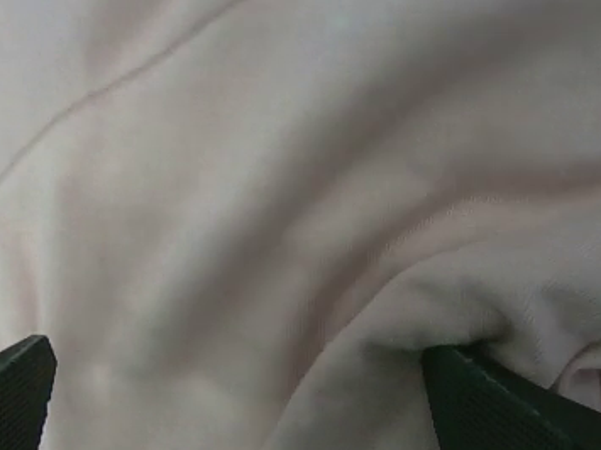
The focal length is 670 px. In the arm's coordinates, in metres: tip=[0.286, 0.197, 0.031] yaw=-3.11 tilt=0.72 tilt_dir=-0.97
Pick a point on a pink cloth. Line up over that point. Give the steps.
Pink cloth: at (253, 126)
Spot straight below the gripper: (277, 318)
Offset right in the picture ≈ -0.006 m
Offset up in the picture ≈ 0.047 m
Picture right, in the arm's axes = (cos(yaw), sin(yaw)) = (cos(-3.11), sin(-3.11)) = (-1.000, -0.032)
Picture up, in the arm's axes = (-sin(yaw), cos(yaw)) = (0.032, -1.000)
Move = offset right × picture right + offset up × picture up = -0.006 × (-1.000, -0.032) + 0.047 × (0.032, -1.000) = (0.008, -0.047) m
Goal = tip + move = (0.286, 0.197) + (0.008, -0.047) = (0.294, 0.150) m
Distance to move = √(0.008² + (-0.047)²) = 0.048 m
Lined up before the move (within 0.02 m)? 0.048 ≥ 0.02, so no
